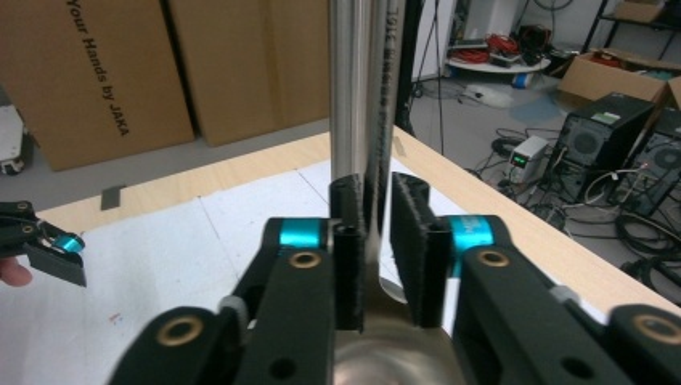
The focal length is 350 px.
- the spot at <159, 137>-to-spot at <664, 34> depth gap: 0.68m
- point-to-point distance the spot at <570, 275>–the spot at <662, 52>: 3.03m
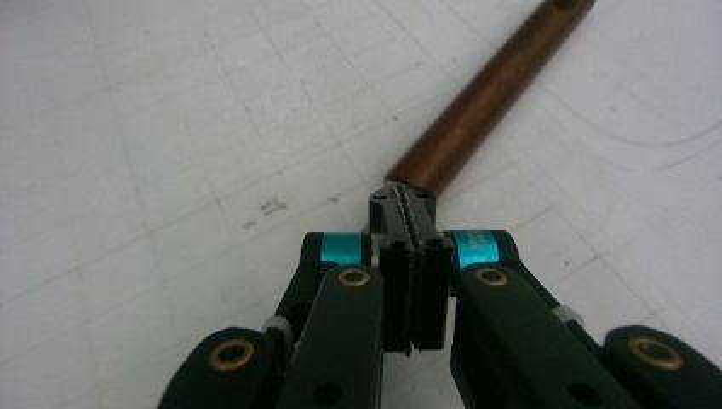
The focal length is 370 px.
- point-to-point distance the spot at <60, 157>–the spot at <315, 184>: 0.10m
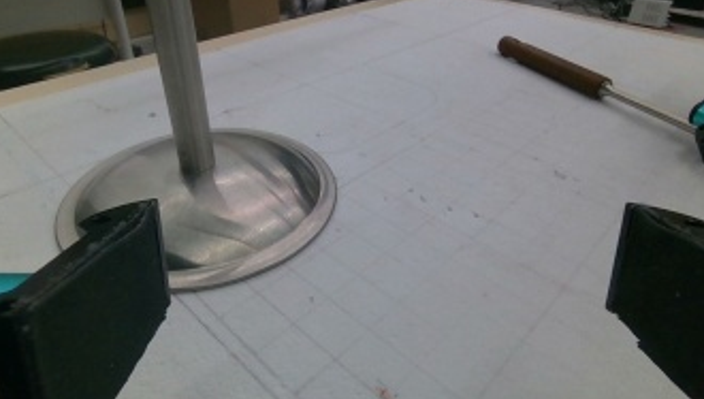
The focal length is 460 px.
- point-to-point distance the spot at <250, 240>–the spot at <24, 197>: 0.14m
